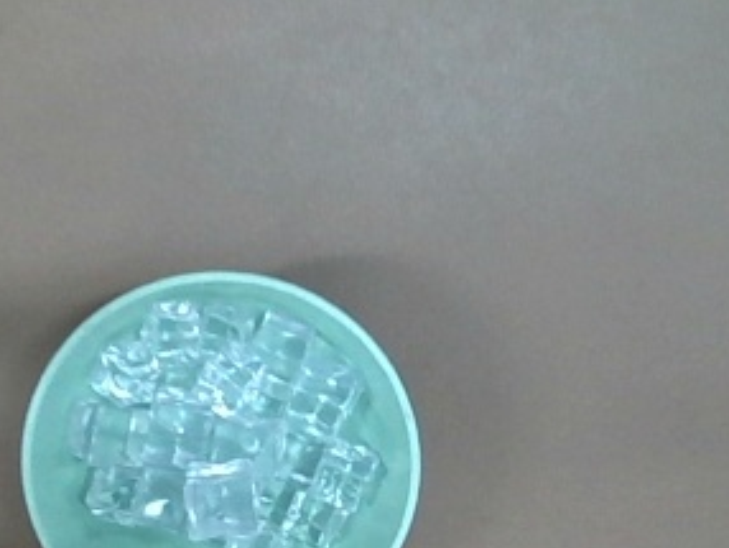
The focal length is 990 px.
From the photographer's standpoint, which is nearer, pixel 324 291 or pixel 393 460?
pixel 393 460

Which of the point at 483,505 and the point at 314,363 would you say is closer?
the point at 314,363

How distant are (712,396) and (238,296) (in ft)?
0.62

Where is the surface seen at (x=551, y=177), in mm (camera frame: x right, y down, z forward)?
(67, -34, 383)

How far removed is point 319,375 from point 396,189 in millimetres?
76

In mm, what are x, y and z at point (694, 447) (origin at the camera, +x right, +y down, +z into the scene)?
(128, 69, 398)

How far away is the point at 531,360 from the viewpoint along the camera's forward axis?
0.39 m

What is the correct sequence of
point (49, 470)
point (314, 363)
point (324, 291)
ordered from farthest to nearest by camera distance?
point (324, 291), point (314, 363), point (49, 470)

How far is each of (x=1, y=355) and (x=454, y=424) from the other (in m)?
0.18

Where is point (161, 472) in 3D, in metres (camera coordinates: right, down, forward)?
(-0.073, 0.072, 0.348)

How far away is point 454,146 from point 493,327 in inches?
2.72

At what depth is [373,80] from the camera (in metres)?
0.37

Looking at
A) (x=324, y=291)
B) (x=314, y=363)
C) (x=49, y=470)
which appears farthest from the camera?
(x=324, y=291)

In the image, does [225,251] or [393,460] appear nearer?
[393,460]

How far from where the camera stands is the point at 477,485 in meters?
0.39

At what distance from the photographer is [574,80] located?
38.0 cm

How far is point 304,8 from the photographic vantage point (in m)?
0.37

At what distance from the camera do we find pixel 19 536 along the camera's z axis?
1.227 ft

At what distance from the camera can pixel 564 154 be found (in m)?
0.38

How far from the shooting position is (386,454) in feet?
1.13

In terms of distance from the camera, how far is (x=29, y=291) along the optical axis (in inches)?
14.41

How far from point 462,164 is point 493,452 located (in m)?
0.11

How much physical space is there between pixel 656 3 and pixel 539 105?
52 mm
